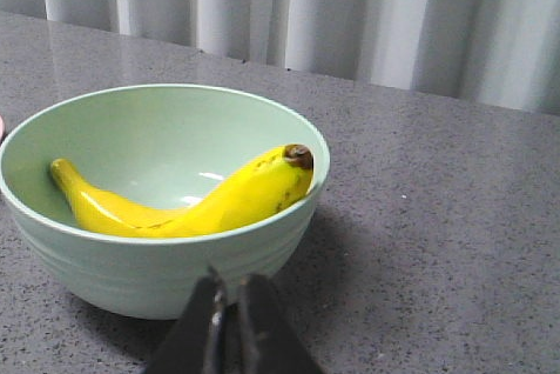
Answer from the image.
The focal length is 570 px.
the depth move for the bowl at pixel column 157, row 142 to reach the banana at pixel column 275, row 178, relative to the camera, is closer
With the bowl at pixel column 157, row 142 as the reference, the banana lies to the right in the picture.
